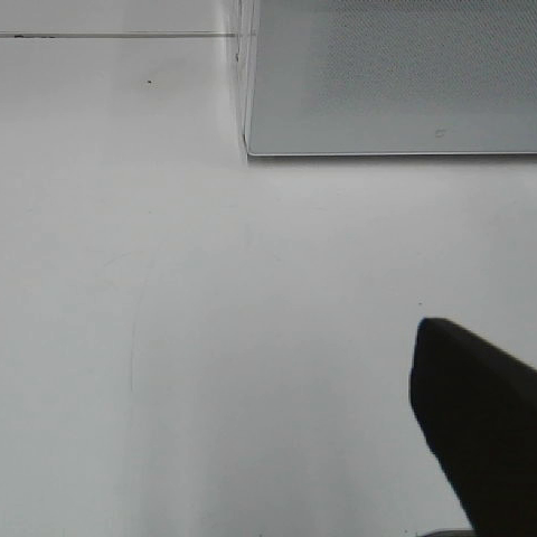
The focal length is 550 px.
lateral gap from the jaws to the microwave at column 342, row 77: 125 millimeters to the right
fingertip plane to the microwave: 381 millimeters
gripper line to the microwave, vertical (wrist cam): 38 millimeters up
